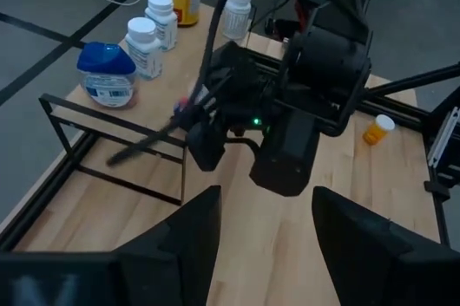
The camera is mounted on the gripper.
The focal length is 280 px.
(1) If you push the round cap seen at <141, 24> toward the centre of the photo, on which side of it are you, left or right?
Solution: left
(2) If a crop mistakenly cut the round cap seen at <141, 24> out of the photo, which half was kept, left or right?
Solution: right
